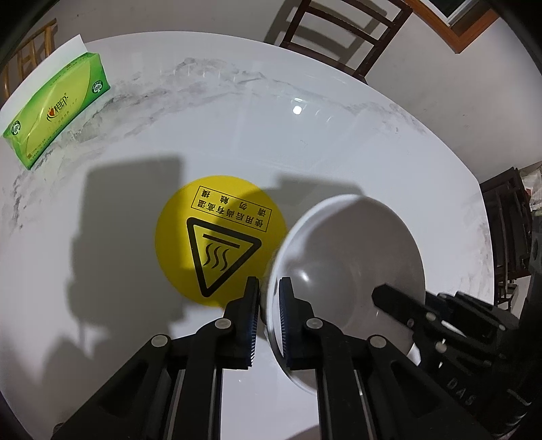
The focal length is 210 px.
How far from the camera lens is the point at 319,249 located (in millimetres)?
144

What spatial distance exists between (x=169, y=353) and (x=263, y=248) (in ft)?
0.331

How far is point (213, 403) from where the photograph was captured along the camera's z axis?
0.042 m

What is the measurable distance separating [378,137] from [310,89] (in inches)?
4.42

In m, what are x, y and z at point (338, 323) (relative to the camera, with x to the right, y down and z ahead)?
(0.053, 0.072, 0.144)

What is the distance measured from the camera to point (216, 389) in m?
0.049

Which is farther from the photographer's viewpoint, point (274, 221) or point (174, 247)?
point (274, 221)

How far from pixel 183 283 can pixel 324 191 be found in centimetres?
13.9

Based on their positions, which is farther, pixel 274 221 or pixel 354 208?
pixel 274 221

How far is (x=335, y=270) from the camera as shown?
0.491ft

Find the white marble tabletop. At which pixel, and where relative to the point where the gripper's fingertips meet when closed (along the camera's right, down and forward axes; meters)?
[237, 118], offset (-0.031, -0.141, 0.047)

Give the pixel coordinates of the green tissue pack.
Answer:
(58, 112)

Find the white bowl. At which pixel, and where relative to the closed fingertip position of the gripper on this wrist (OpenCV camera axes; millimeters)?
(349,257), offset (60, -14, 17)

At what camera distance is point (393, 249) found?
0.126m

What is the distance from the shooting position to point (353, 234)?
136 millimetres

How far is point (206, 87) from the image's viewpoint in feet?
0.586

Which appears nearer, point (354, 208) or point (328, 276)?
point (354, 208)

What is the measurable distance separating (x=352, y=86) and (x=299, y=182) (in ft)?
0.783

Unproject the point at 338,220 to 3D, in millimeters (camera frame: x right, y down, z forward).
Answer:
(44, -6, 128)

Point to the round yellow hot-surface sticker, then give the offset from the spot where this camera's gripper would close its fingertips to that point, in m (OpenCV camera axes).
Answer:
[217,237], offset (-0.037, -0.030, 0.014)

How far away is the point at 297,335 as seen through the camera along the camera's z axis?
0.073 m
